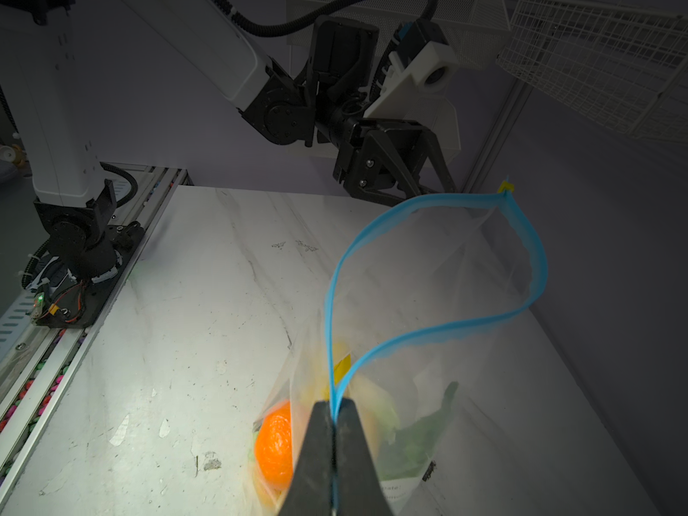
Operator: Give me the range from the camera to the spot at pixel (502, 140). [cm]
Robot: Roughly 68.4 cm.
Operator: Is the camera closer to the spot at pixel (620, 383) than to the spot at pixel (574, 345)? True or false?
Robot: True.
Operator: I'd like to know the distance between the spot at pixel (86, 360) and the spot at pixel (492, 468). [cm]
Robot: Roughly 52.4 cm.
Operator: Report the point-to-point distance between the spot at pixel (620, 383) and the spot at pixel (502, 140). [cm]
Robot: Roughly 49.1 cm.
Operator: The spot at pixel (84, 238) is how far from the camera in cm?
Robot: Roughly 37.0 cm.
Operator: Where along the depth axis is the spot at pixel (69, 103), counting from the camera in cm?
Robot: Roughly 28.4 cm.
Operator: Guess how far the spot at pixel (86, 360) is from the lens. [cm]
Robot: Roughly 36.1 cm.
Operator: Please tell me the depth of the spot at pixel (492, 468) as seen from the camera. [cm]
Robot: Roughly 36.5 cm.
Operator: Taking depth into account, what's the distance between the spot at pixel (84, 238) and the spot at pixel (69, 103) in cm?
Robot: Roughly 16.5 cm.
